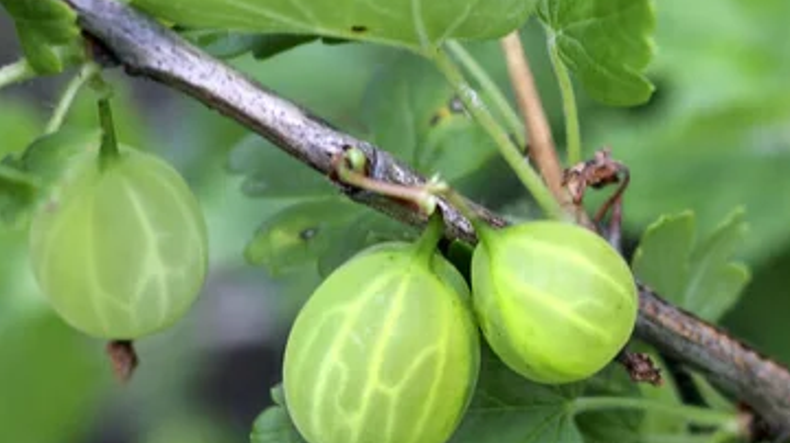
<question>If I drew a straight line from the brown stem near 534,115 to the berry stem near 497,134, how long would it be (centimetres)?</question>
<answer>~2 cm</answer>
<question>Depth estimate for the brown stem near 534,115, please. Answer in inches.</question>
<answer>~8 in</answer>
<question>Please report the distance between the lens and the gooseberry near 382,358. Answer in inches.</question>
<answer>~7 in</answer>
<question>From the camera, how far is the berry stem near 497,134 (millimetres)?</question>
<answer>~195 mm</answer>
